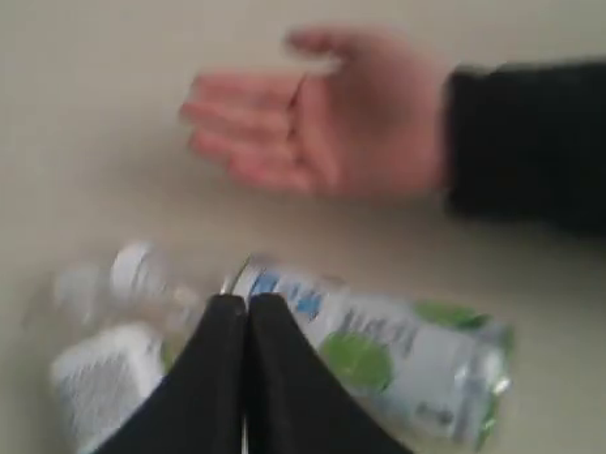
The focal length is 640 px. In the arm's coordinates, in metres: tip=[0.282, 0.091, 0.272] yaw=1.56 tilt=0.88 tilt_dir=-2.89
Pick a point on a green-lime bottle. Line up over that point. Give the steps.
Green-lime bottle: pixel (389, 351)
Going straight down, the gripper lands at: (384, 452)
Offset right in the image ≈ 0.012 m
Offset up in the image ≈ 0.043 m
Image right, in the arm's axes = (cos(yaw), sin(yaw)) = (cos(1.56), sin(1.56)) = (0.011, 1.000)
Image up, in the arm's axes = (-sin(yaw), cos(yaw)) = (-1.000, 0.011)
Move = offset right × image right + offset up × image up = 0.012 × (0.011, 1.000) + 0.043 × (-1.000, 0.011) = (-0.043, 0.012) m
Target = tip + move = (0.282, 0.091) + (-0.043, 0.012) = (0.239, 0.103) m
Distance to move = √((-0.043)² + 0.012²) = 0.045 m
Already lined up (within 0.02 m)? 0.045 ≥ 0.02, so no
